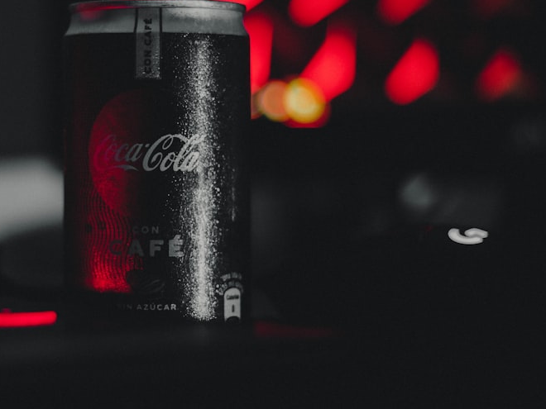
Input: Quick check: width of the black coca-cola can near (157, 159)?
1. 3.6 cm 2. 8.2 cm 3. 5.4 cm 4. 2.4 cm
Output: 3
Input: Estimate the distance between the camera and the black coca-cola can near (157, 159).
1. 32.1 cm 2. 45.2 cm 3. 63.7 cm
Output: 2
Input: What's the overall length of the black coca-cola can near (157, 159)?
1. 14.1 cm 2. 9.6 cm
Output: 2
